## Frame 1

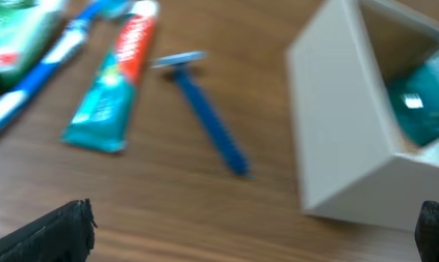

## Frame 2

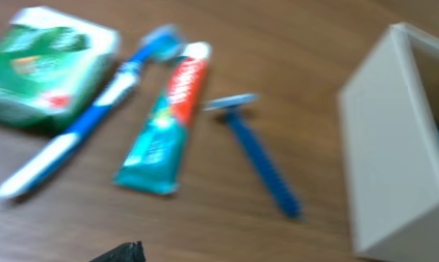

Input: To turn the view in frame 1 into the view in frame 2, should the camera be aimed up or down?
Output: up
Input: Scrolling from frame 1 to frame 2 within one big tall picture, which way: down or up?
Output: up
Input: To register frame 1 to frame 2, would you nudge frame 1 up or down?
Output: down
